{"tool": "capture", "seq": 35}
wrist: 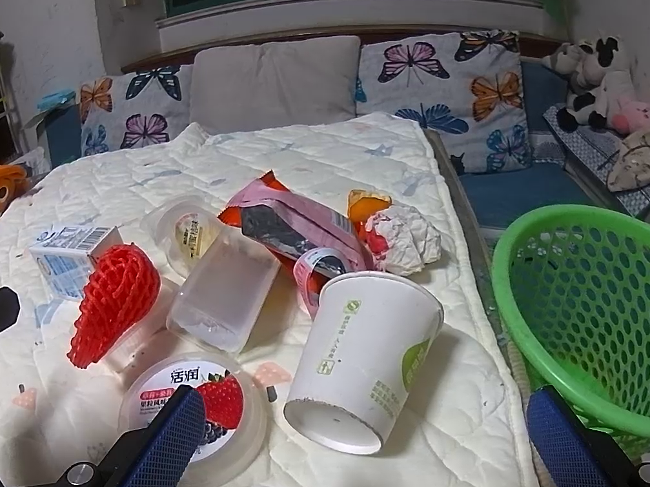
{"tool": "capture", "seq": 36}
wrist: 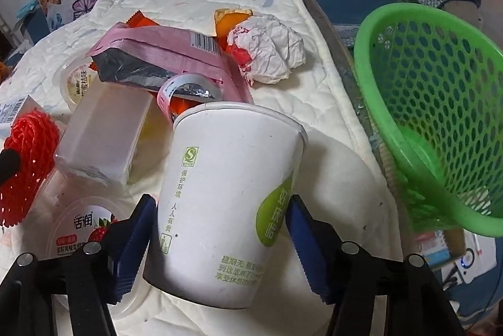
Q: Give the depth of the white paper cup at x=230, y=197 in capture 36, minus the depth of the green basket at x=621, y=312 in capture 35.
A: -0.320 metres.
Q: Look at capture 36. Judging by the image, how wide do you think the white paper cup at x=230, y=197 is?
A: 0.055 metres.
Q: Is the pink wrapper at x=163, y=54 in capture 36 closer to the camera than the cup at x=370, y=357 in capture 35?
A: Yep.
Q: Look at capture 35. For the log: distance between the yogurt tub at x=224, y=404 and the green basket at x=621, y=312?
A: 0.439 metres.
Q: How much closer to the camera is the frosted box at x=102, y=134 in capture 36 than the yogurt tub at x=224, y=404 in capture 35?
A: 0.053 metres.
